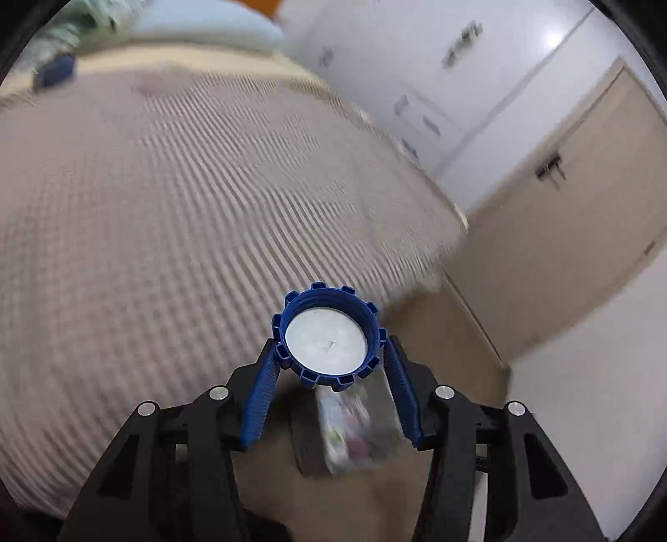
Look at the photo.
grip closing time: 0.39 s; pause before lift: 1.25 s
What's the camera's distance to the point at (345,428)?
53 cm
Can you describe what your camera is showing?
It shows a tilted view of a bedroom, with a round, ridged object between the gripper fingers, a covered bed to the left, and cabinets and a closed door to the right.
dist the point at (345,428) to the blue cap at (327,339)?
51 cm
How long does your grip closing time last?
My grip closing time is 0.39 s.
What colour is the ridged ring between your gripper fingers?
Dark blue.
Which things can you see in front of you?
I can see a bed with a striped cover, a ridged ring with a white disc inside between my gripper fingers, white cabinets, a door and a bag-like item on the floor.
